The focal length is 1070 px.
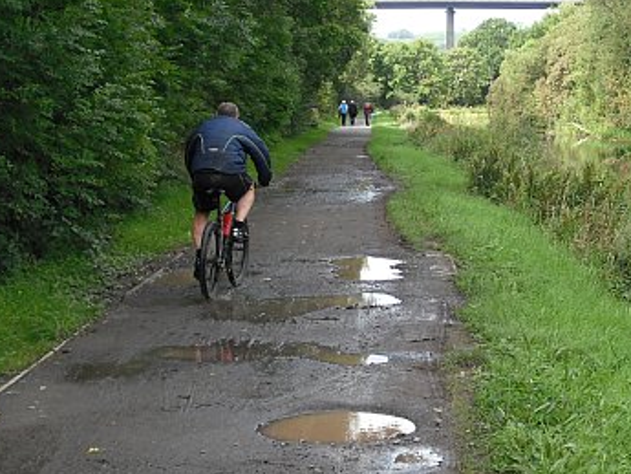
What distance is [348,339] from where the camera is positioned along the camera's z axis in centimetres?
841

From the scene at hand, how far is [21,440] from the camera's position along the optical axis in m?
6.06

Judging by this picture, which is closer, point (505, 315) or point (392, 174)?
point (505, 315)

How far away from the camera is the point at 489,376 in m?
6.97

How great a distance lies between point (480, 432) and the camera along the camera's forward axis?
5.98 metres

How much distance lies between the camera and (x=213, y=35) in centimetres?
1893

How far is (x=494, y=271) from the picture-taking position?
10940 millimetres

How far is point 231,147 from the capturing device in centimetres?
1026

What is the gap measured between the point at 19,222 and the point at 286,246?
400 cm

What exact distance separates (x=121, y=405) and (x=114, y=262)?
17.3 feet

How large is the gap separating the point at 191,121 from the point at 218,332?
10.3 metres

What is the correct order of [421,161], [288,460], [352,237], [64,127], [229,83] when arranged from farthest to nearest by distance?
[421,161], [229,83], [352,237], [64,127], [288,460]

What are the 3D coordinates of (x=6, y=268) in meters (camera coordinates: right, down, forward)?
(-2.77, 0.27, 10.00)

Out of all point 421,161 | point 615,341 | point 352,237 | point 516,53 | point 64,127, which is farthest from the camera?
point 516,53

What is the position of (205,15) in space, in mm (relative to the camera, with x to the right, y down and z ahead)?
(-1817, -3683, 17983)

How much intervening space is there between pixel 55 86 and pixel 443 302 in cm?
408

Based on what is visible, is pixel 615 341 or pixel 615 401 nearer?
pixel 615 401

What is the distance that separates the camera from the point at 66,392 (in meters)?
7.03

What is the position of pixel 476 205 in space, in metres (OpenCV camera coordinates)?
(2.61, -0.50, 17.26)

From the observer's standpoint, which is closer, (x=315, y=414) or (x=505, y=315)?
(x=315, y=414)

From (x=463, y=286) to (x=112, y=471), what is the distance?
552 cm

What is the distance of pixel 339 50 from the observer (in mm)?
37501

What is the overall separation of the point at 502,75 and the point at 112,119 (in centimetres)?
6756
